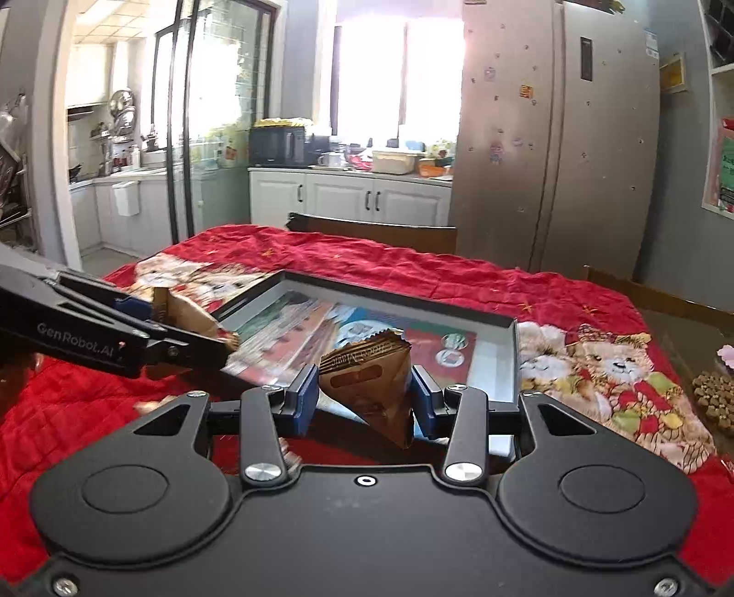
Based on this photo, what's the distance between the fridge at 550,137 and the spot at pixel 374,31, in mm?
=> I get 1615 mm.
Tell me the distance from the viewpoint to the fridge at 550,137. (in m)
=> 1.153 m, roughly.
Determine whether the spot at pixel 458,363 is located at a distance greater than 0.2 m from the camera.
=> yep
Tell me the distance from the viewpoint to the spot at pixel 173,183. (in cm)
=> Close to 171.5 cm.
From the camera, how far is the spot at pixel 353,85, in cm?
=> 217.1 cm, roughly.
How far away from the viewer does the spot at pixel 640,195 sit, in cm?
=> 107.0 cm, roughly.
